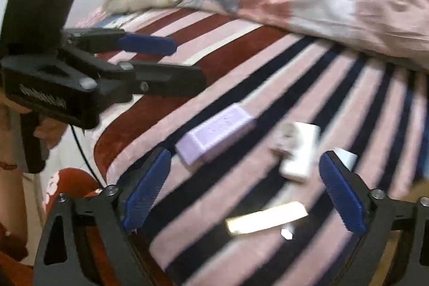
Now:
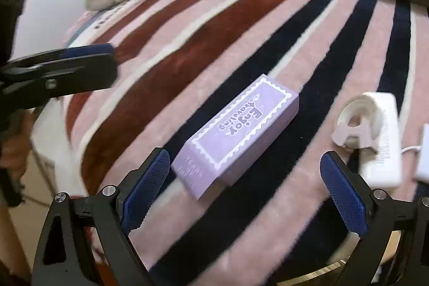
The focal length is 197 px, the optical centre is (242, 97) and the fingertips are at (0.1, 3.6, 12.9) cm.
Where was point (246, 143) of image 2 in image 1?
[221, 138]
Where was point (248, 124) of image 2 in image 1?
[224, 129]
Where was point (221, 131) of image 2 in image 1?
[207, 130]
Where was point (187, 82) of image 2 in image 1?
[188, 98]
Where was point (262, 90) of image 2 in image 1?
[233, 112]
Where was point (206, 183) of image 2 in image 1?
[195, 157]
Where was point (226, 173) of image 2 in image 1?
[207, 153]
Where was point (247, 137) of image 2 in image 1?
[222, 135]
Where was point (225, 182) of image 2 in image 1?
[204, 160]
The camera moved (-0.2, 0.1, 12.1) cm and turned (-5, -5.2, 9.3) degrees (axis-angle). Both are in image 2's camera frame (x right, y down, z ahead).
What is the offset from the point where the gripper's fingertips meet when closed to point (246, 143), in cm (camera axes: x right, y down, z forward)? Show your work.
Same point in image 1: (221, 138)
Lens distortion: small
With the camera's turn undone = (221, 138) rotated by (5, 5.2, -9.3) degrees = (244, 122)
Shift in y = 122 - 143 = -21 px
Pixels from centre = 122 - 97 = 25 px
Depth = (focal length * move down - pixels from centre * move ahead) / shift = (197 * 0.1 - 25 * 12.1) / (-21) = (19.7 - 302.5) / (-21) = -282.8 / (-21) = 13.5 cm
Right of the camera = (x - centre x) * depth / focal length = (246 - 242) * 13.5 / 197 = 0.3 cm
Down from the camera = (y - centre y) * depth / focal length = (143 - 97) * 13.5 / 197 = 3.2 cm
Offset = (right, down, depth) - fingertips = (0.3, 3.2, 13.5) - (0.1, 3.6, 12.9) = (0.2, -0.4, 0.6) cm
Between the fingers? maybe
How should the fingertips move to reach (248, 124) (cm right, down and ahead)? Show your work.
Same point in image 1: (224, 129)
Lens distortion: too large to triangulate
Depth by eye ~ 13.8 cm
Right of the camera = (x - centre x) * depth / focal length = (248 - 242) * 13.8 / 197 = 0.4 cm
Down from the camera = (y - centre y) * depth / focal length = (124 - 97) * 13.8 / 197 = 1.9 cm
Offset = (right, down, depth) - fingertips = (0.4, 1.9, 13.8) - (0.1, 3.6, 12.9) = (0.3, -1.7, 0.9) cm
Between the fingers? maybe
